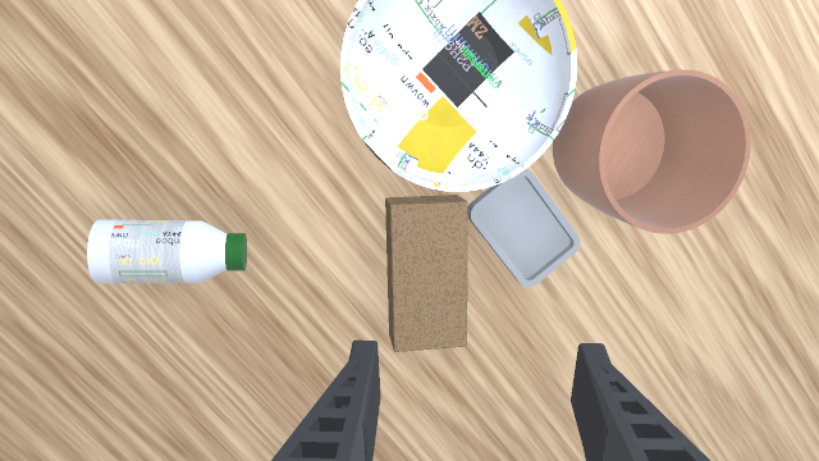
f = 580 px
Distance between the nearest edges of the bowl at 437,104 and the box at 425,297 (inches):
0.5
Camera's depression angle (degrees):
75
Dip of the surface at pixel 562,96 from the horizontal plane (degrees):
72
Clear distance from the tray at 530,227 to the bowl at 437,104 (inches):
0.9
